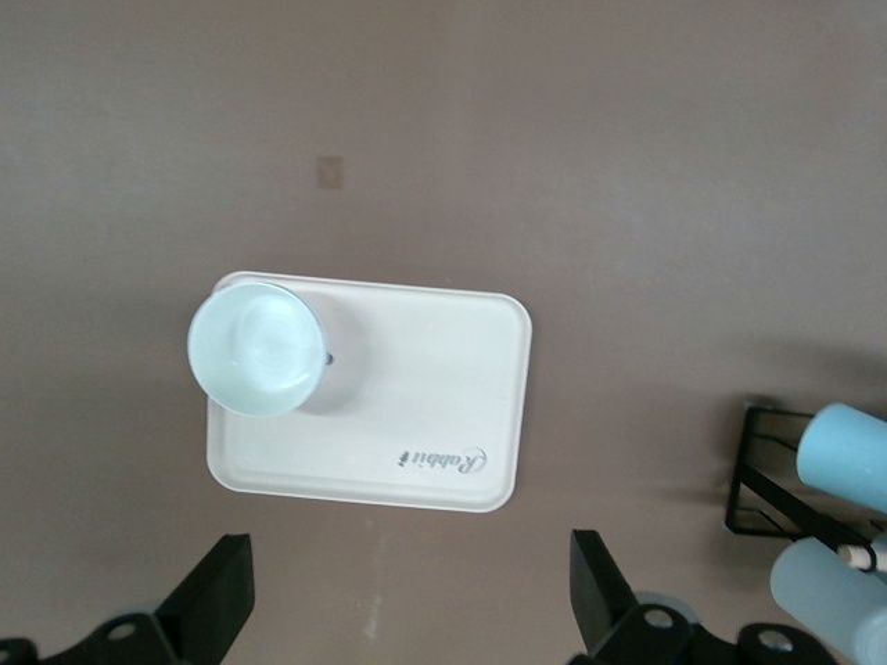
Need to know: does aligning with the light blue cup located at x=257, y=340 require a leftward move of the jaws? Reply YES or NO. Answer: YES.
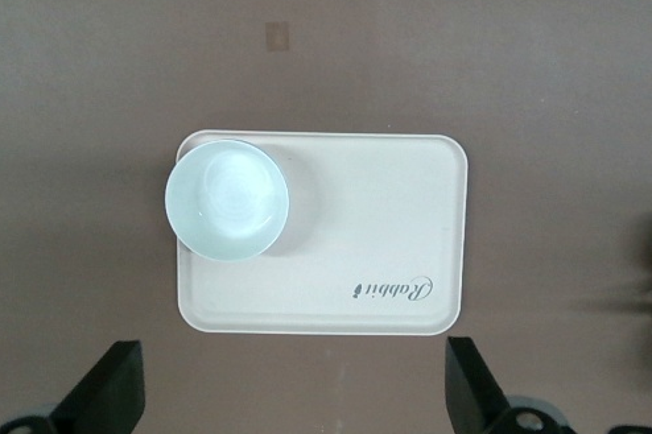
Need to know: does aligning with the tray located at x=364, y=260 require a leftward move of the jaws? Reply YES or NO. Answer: NO.
